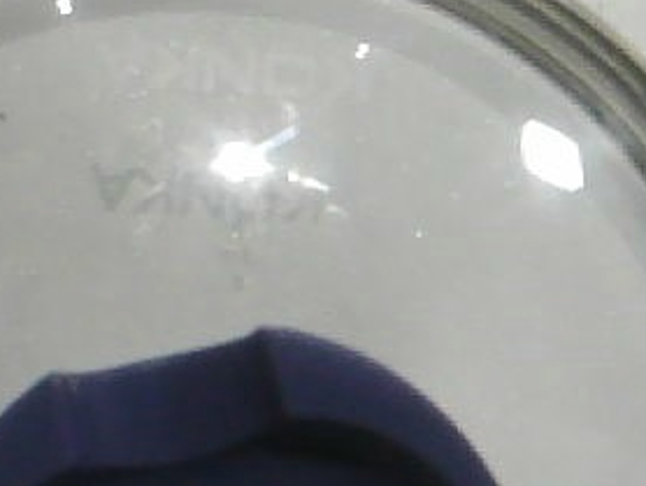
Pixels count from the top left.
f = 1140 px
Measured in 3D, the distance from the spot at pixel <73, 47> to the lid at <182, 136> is 21mm.
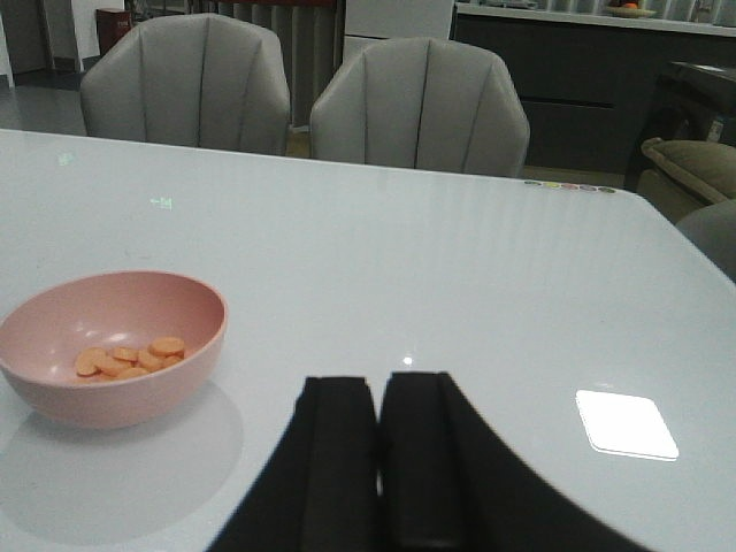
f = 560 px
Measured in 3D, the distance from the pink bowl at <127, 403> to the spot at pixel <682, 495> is 327mm.
